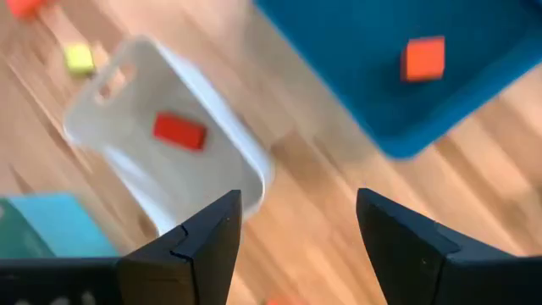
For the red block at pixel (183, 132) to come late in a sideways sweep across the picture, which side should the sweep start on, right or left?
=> right
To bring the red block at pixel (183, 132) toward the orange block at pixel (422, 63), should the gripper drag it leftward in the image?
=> no
